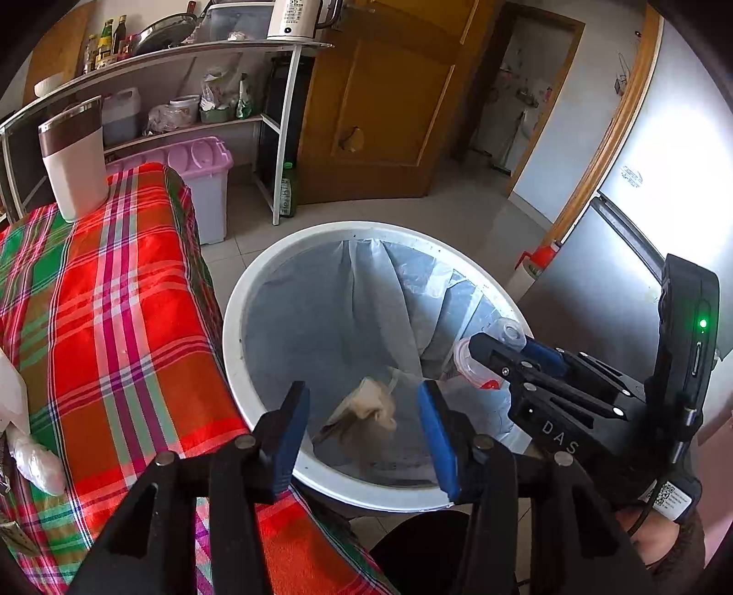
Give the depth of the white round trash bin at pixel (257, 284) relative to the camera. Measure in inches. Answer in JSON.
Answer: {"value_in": 7.4}
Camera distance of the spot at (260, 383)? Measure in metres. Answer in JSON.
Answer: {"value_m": 0.168}
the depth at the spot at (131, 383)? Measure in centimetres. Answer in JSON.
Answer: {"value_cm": 11.9}
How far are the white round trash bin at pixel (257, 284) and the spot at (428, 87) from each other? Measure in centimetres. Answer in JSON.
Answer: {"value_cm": 130.1}
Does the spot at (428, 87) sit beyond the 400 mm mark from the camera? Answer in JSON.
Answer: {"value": true}
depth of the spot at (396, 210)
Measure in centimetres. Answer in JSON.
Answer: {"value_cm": 134.7}
